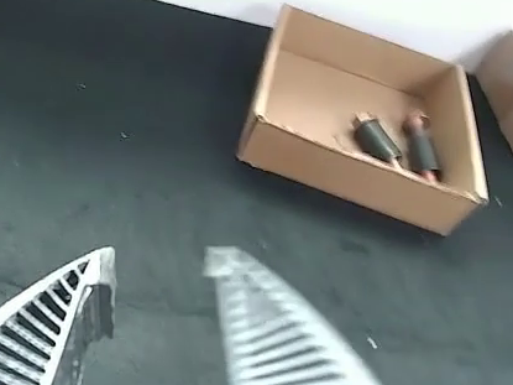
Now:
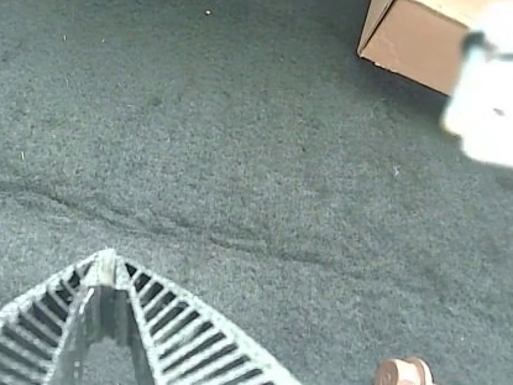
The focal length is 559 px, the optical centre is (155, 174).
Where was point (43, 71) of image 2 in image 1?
[2, 190]
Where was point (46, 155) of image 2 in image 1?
[6, 253]
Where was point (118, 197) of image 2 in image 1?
hidden
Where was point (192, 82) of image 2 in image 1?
[112, 189]
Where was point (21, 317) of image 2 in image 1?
on the gripper
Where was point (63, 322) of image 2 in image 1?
on the gripper
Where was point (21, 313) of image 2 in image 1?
on the gripper
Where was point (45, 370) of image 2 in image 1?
on the gripper
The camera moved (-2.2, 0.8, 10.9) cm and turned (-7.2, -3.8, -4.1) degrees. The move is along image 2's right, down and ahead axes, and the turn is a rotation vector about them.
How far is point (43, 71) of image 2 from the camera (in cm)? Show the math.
Same point in image 1: (2, 190)
Lens distortion: small
Corrected for the turn = (2, 190) rotated by (7.2, 3.8, 4.1) degrees = (42, 110)
Shift in y = 110 − 71 = 39 px
Pixels from centre = 110 − 174 = -64 px
Depth = (focal length × move down − pixels from centre × move ahead) ÷ shift = (559 × 0.8 − (-64) × 10.9) ÷ 39 = (447.2 − (-697.6)) ÷ 39 = 1144.8 ÷ 39 = 29.4 cm
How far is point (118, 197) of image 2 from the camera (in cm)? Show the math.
Same point in image 1: hidden, so can't triangulate
Depth ≈ 25.5 cm
